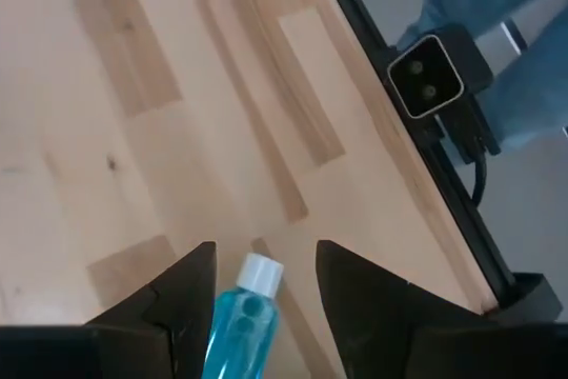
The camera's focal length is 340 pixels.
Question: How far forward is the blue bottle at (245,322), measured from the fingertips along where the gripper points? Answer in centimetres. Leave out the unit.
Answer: 4.5

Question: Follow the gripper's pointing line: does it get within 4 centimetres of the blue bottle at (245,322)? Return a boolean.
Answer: False

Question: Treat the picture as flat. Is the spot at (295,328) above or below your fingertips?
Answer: Below

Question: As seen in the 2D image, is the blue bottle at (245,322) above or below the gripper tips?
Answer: Below

